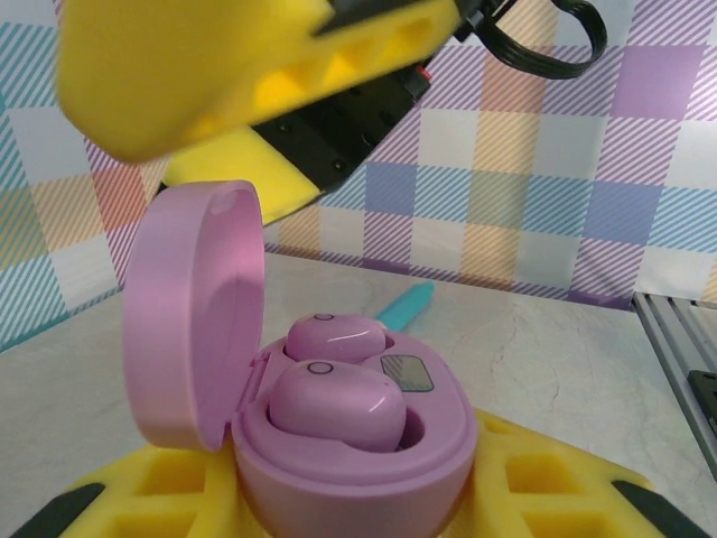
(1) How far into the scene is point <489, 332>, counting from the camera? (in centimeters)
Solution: Approx. 55.4 cm
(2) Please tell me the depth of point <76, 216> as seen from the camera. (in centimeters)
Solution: Approx. 59.4 cm
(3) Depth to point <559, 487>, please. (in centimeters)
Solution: Approx. 6.4 cm
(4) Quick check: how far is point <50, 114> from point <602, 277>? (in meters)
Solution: Approx. 0.804 m
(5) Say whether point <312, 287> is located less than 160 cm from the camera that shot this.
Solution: Yep
